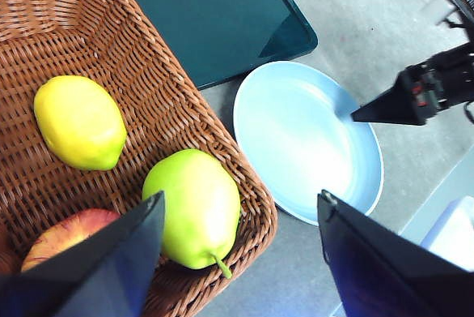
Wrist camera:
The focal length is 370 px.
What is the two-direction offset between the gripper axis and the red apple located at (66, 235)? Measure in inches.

left: 4.1 in / down: 2.5 in

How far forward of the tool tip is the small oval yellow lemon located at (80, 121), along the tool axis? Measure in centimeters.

13.6 cm

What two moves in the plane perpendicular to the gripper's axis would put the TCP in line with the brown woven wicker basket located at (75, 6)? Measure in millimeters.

left: 153 mm / up: 57 mm

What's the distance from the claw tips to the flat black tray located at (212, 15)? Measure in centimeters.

36.6 cm

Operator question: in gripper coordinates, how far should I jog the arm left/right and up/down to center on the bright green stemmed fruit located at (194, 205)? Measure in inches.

left: 1.3 in / down: 2.5 in

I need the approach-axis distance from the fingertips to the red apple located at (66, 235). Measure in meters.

0.075 m

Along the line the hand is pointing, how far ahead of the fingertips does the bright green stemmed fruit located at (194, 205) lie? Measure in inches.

4.3 in

